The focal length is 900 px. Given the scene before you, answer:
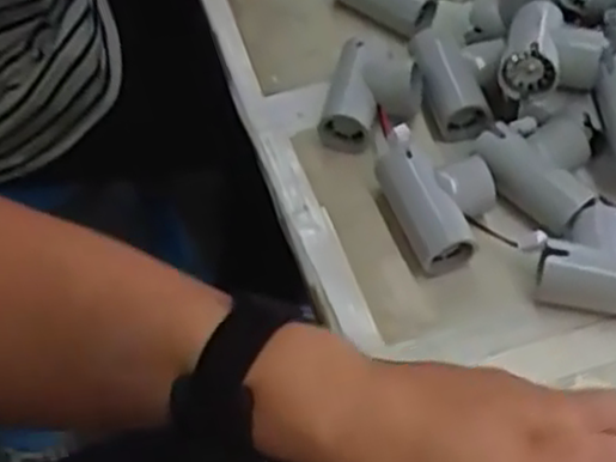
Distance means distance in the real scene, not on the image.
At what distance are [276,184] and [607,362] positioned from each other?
21.7cm

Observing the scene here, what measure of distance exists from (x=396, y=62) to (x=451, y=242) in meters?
0.14

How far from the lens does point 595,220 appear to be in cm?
50.9

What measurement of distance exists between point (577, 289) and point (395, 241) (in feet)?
0.36

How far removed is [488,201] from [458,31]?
0.450ft

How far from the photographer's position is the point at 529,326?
49.2cm

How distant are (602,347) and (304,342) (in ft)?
0.62

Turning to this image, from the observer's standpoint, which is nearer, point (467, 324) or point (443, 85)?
point (467, 324)

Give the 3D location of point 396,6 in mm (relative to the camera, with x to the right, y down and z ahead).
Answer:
(63, -159, 634)

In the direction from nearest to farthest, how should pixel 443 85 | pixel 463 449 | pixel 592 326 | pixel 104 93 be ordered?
pixel 463 449
pixel 592 326
pixel 443 85
pixel 104 93

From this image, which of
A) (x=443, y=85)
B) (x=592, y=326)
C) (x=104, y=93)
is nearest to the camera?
(x=592, y=326)

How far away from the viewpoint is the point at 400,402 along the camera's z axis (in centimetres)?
36.1

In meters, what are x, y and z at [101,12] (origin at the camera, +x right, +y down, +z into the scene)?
(-0.196, -0.207, 0.853)

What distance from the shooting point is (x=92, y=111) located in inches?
32.53

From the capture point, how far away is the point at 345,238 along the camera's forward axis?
21.64 inches

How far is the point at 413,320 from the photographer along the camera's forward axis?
1.615ft

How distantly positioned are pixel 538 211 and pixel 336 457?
226 millimetres

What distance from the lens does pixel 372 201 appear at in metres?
0.55

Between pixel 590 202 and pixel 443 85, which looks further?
pixel 443 85

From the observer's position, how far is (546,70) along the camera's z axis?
1.738ft

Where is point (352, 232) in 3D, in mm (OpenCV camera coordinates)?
(27, 1, 550)

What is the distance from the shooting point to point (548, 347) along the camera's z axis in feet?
1.58
